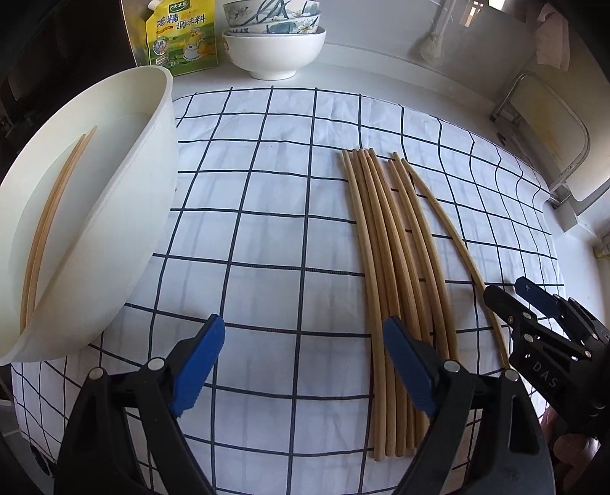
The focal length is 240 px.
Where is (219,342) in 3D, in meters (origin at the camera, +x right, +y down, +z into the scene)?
(-0.042, 0.043, 0.105)

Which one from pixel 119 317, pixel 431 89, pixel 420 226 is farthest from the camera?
pixel 431 89

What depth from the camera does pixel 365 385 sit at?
4.75 inches

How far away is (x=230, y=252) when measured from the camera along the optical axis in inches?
5.75

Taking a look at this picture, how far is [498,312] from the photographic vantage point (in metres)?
0.125

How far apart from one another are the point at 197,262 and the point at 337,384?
116 millimetres

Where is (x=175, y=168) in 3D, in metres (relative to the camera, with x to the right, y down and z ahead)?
(-0.093, -0.063, 0.142)

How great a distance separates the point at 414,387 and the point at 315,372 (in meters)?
0.063

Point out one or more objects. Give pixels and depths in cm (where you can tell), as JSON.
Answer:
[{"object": "yellow-green seasoning pouch", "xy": [183, 38]}, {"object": "checked cloth", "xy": [267, 236], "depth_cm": 15.3}, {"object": "white basin", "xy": [126, 213], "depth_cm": 8.5}]

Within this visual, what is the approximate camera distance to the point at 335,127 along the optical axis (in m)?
0.201

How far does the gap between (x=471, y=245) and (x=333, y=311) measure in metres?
0.140

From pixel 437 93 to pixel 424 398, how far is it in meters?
0.465

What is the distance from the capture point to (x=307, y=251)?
0.494ft

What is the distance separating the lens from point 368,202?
6.59 inches

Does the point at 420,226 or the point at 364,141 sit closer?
the point at 420,226

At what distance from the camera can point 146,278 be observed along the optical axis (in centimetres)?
13.3

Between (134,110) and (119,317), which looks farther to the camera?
(134,110)

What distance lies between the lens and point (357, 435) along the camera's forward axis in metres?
0.107
